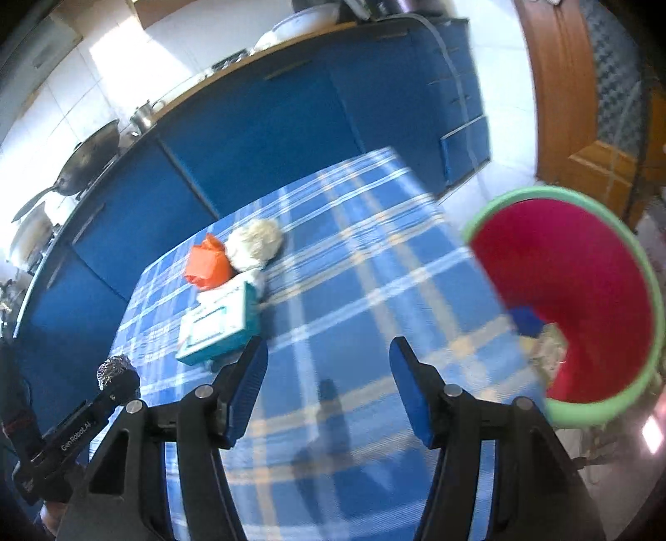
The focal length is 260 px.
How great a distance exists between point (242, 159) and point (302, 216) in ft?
1.266

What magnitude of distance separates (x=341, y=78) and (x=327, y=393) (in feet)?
2.464

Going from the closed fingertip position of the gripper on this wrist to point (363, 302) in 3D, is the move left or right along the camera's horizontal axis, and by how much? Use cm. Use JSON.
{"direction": "right", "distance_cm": 2.4}

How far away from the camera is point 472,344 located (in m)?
0.138

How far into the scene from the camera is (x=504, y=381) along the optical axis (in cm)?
11.4

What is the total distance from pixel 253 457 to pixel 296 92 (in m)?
0.719

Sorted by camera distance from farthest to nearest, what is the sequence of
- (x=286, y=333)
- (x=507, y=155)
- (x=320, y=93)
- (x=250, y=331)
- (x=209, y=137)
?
(x=507, y=155) > (x=320, y=93) > (x=209, y=137) > (x=286, y=333) > (x=250, y=331)

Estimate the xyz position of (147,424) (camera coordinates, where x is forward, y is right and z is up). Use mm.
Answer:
(56, -59, -48)

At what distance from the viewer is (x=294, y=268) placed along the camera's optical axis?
0.254 metres

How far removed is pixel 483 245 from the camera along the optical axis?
24.0cm

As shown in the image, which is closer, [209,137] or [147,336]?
[147,336]

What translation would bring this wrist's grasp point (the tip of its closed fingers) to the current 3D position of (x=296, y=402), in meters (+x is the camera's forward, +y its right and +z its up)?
(0.034, -0.025, -0.053)

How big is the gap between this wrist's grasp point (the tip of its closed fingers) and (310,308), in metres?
0.086

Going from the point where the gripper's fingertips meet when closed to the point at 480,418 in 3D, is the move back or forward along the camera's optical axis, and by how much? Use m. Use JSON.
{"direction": "back", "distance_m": 0.070}

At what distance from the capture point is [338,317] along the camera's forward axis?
0.196m

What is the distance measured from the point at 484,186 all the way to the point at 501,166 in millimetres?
220

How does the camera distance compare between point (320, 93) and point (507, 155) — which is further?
point (507, 155)

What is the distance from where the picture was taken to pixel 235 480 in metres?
0.134

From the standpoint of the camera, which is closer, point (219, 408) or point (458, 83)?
point (219, 408)

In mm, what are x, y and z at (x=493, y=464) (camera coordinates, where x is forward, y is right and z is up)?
(87, 87, -101)

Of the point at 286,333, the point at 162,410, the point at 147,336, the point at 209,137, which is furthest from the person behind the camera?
the point at 209,137

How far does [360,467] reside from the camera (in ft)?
0.387

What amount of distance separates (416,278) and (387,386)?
85mm

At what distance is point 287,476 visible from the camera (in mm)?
127

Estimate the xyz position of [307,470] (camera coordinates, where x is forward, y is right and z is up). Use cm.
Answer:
(12.7, -1.4, -12.3)

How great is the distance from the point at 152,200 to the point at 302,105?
1.493ft

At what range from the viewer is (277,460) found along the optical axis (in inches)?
5.41
